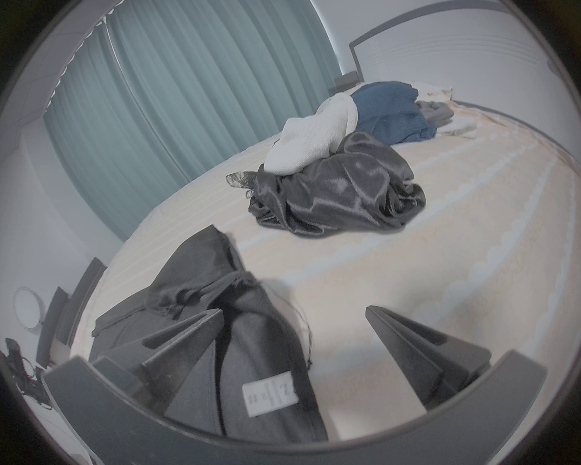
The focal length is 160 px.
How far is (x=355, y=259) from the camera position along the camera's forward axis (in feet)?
0.416

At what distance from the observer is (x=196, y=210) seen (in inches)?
16.29

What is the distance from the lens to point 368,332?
0.280 ft

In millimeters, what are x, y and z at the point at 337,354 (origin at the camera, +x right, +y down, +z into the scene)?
(31, 78, 83)

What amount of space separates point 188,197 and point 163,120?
1131mm

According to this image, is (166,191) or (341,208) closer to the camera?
(341,208)

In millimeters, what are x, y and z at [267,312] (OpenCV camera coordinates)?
(-17, 60, 111)

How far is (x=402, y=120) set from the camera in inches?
8.29

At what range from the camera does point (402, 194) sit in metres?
0.133

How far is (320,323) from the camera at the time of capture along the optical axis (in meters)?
0.102

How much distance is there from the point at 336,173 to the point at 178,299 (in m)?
0.207

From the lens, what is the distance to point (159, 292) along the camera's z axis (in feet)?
0.510

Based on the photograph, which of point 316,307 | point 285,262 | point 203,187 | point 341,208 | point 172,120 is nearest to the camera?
point 316,307

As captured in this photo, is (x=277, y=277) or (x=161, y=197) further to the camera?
(x=161, y=197)

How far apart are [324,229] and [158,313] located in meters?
0.228

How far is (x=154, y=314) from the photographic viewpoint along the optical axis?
6.20 inches

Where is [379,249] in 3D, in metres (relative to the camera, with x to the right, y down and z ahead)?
(0.077, 0.015, 0.124)

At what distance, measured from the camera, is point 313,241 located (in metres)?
0.162

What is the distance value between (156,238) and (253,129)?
1.201m

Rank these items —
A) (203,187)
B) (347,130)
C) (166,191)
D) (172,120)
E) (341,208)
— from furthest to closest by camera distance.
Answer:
(166,191) > (172,120) > (203,187) > (347,130) > (341,208)

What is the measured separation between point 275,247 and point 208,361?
0.131 meters

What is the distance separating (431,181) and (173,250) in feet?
1.521

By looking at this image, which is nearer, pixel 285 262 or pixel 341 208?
pixel 341 208
